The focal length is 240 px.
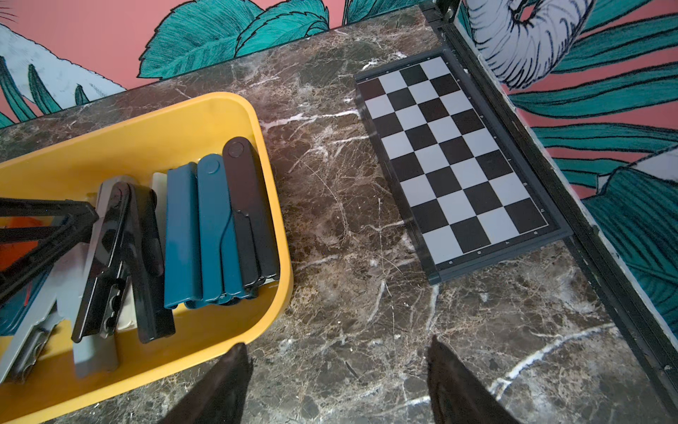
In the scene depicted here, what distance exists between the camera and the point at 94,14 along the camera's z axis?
13.11 inches

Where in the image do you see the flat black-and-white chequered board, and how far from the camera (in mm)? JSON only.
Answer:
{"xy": [454, 161], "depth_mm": 250}

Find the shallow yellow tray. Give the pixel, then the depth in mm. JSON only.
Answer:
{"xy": [283, 294], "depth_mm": 184}

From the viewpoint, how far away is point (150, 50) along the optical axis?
38.5cm

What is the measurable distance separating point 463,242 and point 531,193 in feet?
0.278

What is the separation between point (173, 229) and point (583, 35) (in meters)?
0.468

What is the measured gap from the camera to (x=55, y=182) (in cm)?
28.7

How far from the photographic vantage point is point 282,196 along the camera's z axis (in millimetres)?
297

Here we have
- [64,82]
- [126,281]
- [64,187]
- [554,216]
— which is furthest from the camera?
[64,82]

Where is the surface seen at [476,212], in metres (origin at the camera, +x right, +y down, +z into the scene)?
(0.136, -0.004, 0.229)

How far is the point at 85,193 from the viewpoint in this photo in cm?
31.0

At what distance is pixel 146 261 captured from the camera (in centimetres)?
20.4

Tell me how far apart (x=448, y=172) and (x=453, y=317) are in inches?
5.34

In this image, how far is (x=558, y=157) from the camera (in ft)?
1.048

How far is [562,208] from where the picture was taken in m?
0.304

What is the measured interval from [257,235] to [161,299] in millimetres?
92

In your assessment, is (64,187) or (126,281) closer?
(126,281)

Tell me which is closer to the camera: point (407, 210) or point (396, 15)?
point (407, 210)

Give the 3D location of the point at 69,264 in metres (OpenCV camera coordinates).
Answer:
(-0.289, 0.047, 0.257)
